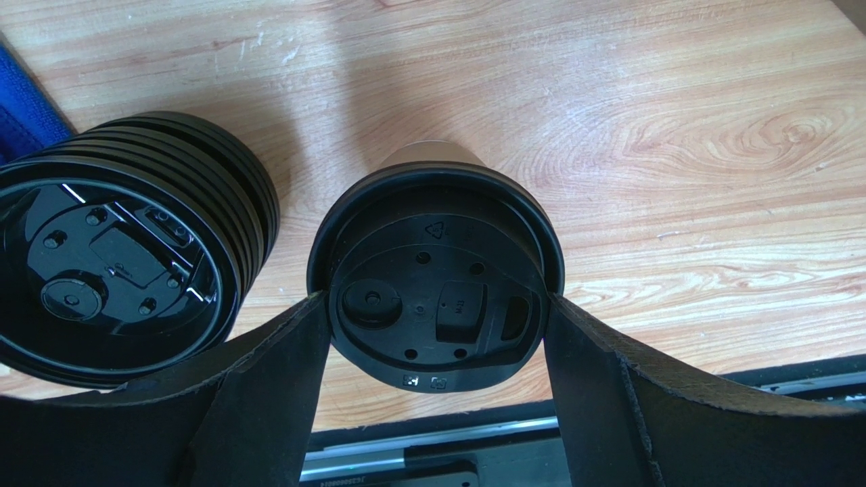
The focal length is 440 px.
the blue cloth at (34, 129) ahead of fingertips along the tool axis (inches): 3
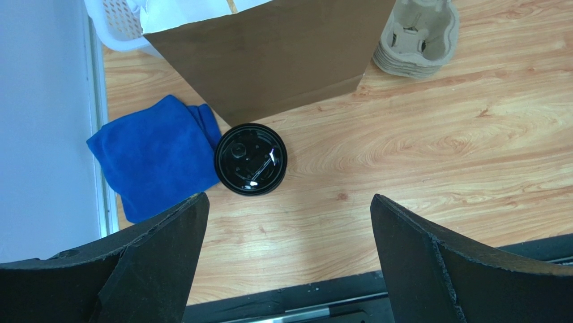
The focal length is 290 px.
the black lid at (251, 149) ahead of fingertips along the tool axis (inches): 7
